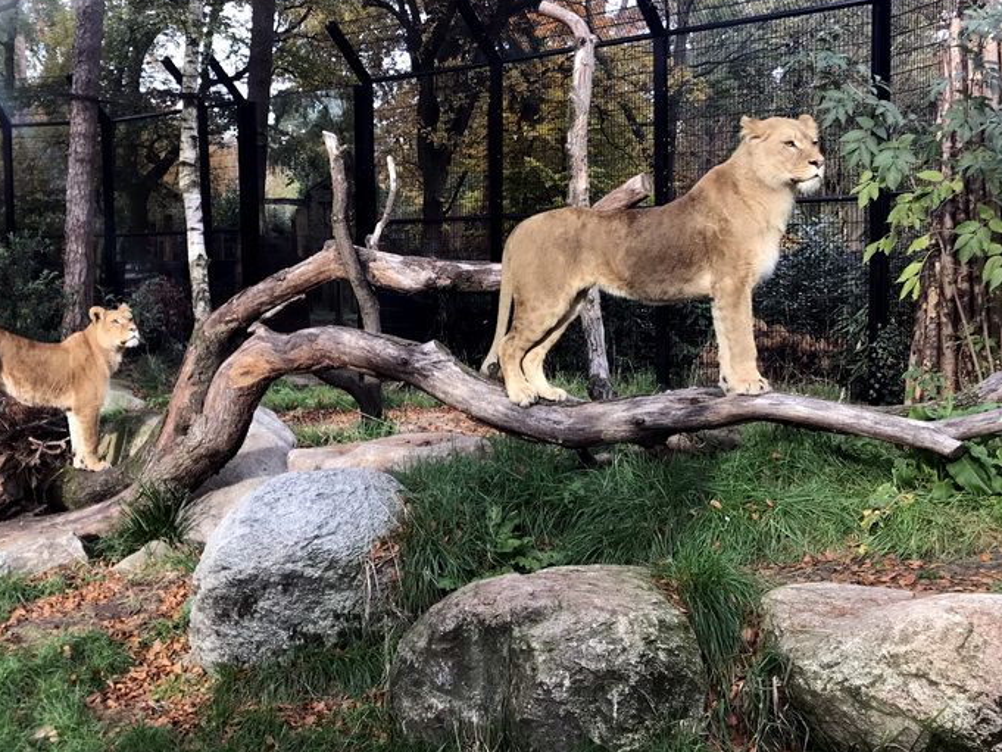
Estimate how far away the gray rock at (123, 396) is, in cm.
853.1
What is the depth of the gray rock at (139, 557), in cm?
623.8
